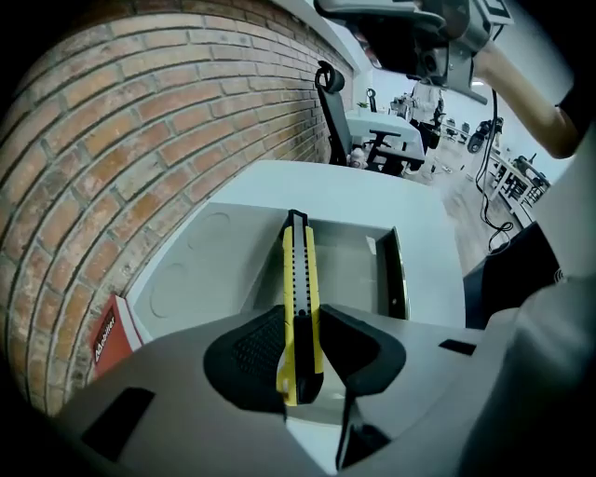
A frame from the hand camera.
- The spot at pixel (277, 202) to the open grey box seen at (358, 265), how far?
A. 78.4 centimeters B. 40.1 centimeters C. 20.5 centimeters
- C
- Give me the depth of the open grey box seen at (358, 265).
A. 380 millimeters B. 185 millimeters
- B
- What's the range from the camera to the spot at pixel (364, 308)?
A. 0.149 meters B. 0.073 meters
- A
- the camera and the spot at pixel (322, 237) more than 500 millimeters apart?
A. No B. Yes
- A
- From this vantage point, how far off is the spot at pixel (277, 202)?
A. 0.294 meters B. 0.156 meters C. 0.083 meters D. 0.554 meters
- A
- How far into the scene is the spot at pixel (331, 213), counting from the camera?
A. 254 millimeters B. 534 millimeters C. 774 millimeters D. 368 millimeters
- A
